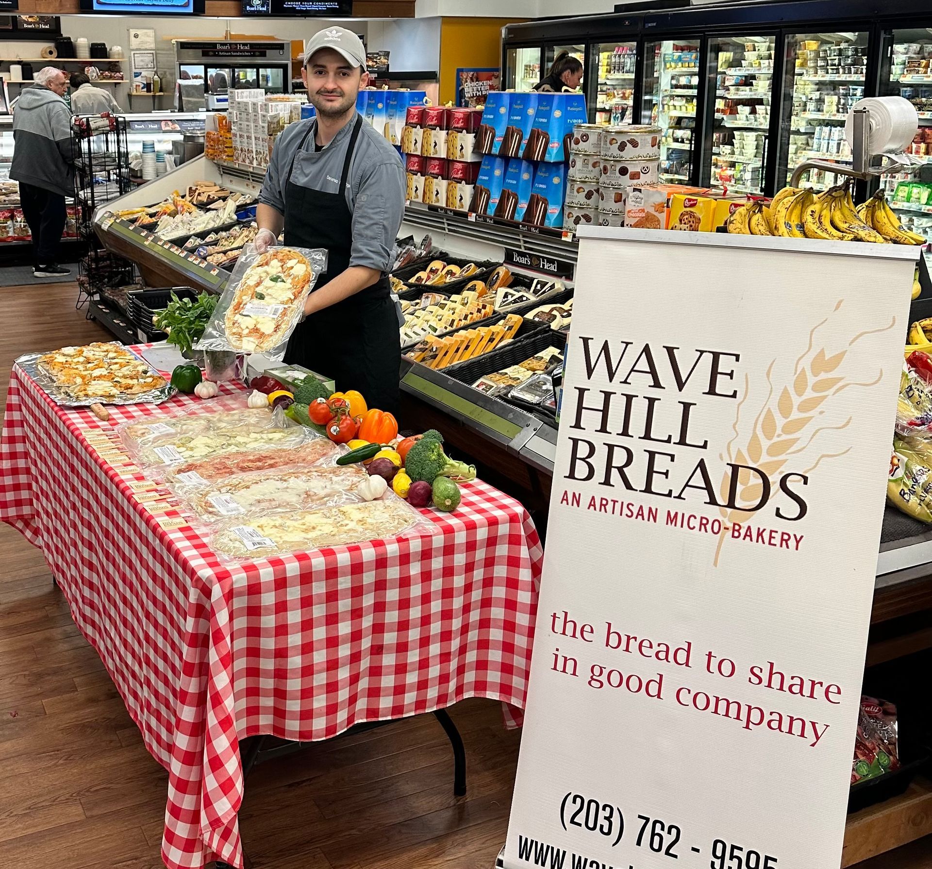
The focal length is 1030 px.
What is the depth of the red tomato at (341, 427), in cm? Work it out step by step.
Edges: (326, 428), (357, 428)
True size ~ 8.9 cm
Apparent size = 357 - 326 = 31 px
Depth = focal length * true size / apparent size = 1030 * 8.9 / 31 = 295.7 cm
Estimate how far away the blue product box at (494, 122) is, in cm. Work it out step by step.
Edges: (501, 91), (485, 154)
True size ~ 27.3 cm
Apparent size = sqrt((501 - 485)**2 + (154 - 91)**2) = 65 px
Depth = focal length * true size / apparent size = 1030 * 27.3 / 65 = 432.6 cm
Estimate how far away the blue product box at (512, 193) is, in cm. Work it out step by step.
Edges: (522, 159), (507, 219)
True size ~ 25.7 cm
Apparent size = sqrt((522 - 507)**2 + (219 - 159)**2) = 62 px
Depth = focal length * true size / apparent size = 1030 * 25.7 / 62 = 427.0 cm
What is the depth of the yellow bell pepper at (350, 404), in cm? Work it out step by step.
Edges: (329, 404), (367, 404)
True size ~ 11.3 cm
Apparent size = 367 - 329 = 38 px
Depth = focal length * true size / apparent size = 1030 * 11.3 / 38 = 306.3 cm
